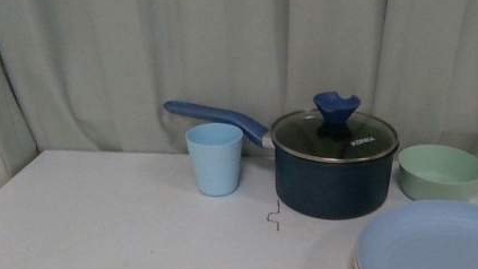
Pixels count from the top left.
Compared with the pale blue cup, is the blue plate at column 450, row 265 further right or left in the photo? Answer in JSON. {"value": "right"}
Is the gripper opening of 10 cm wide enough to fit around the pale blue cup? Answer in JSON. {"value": true}
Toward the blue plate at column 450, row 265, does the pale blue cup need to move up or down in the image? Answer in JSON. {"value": "down"}
